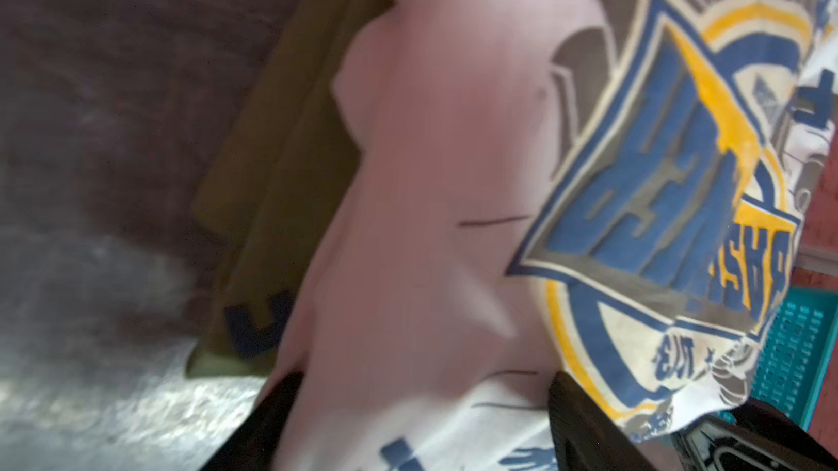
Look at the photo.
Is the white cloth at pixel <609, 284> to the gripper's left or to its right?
right
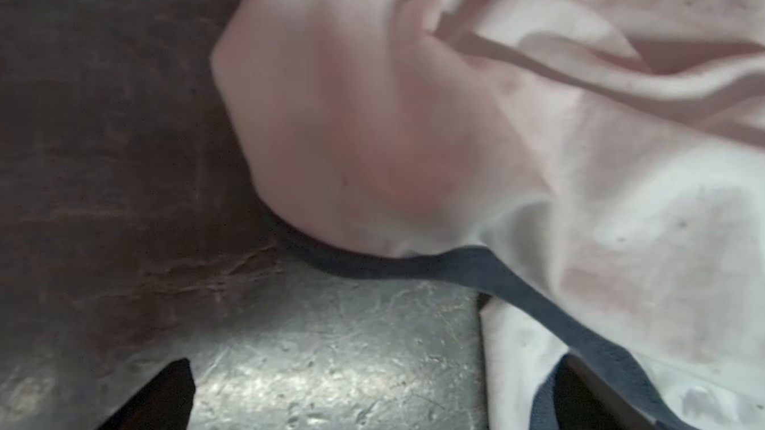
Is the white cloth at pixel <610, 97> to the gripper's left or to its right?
right
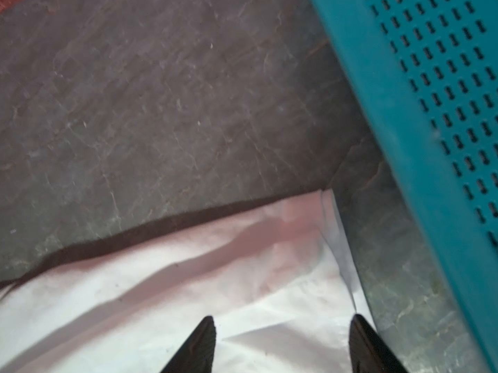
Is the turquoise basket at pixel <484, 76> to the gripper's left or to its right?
right
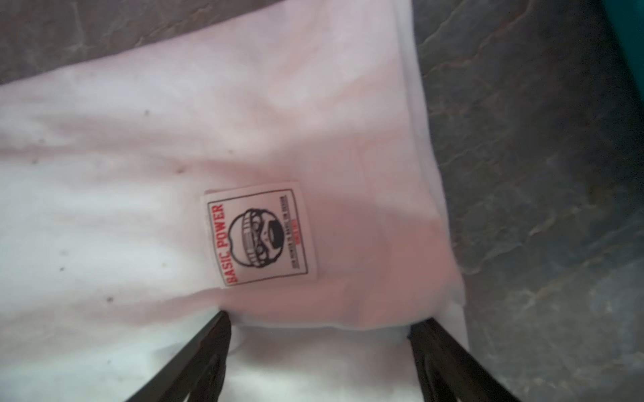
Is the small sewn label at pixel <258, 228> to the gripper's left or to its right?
left
